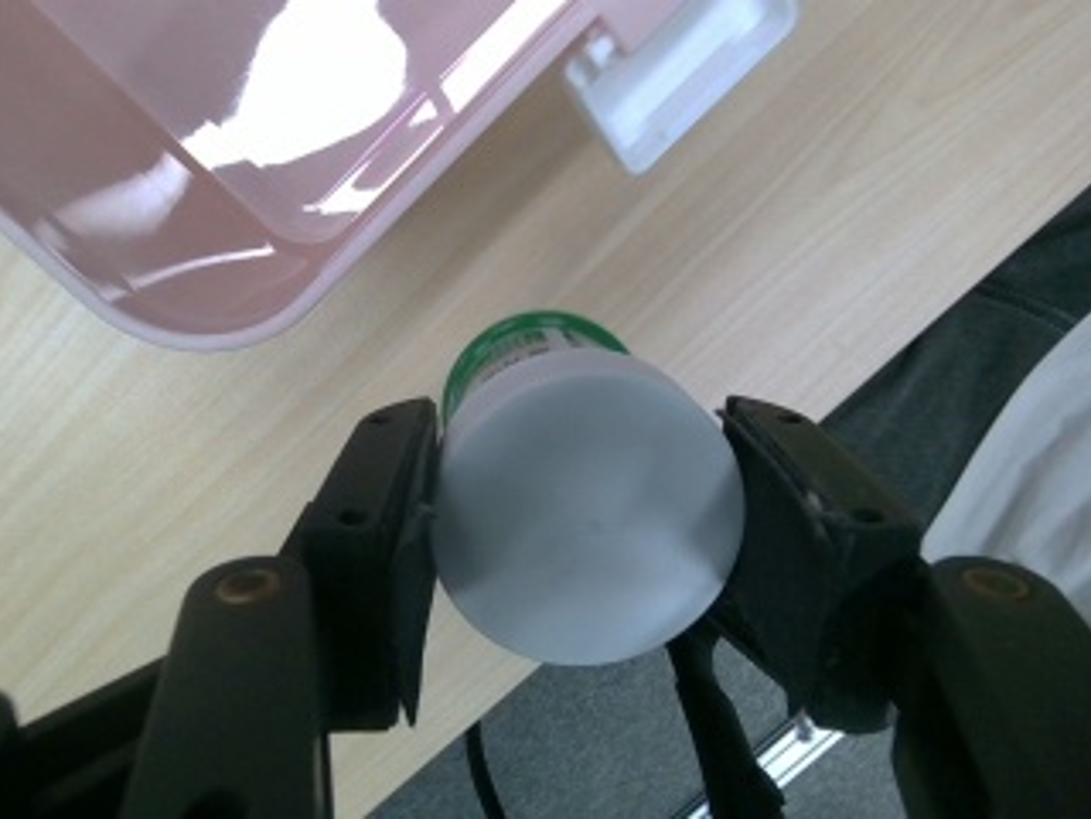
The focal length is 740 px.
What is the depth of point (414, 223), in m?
0.248
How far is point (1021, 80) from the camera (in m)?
0.261
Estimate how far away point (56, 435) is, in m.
0.253
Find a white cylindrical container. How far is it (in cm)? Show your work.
Position in the image: (591, 486)
Edges: (438, 489), (741, 489)
Size in pixels = 741 - 438 = 303 px
Real size ≈ 3.8 cm
Depth = focal length * real size / size in pixels = 740 * 3.8 / 303 = 9.3 cm
